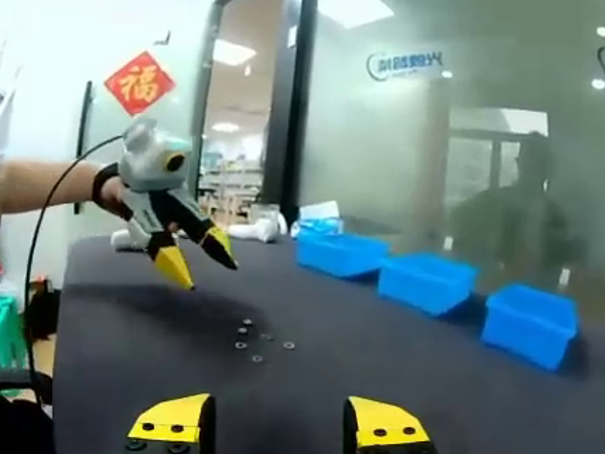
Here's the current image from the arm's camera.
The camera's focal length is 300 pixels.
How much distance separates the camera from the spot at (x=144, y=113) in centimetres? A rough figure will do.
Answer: 152 cm
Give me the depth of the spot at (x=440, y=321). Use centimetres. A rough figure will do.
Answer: 35 cm
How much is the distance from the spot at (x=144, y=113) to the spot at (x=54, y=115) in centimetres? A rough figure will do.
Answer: 58 cm
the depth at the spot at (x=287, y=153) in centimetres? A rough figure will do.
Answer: 101 cm
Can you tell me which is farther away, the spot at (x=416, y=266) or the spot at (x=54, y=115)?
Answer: the spot at (x=54, y=115)
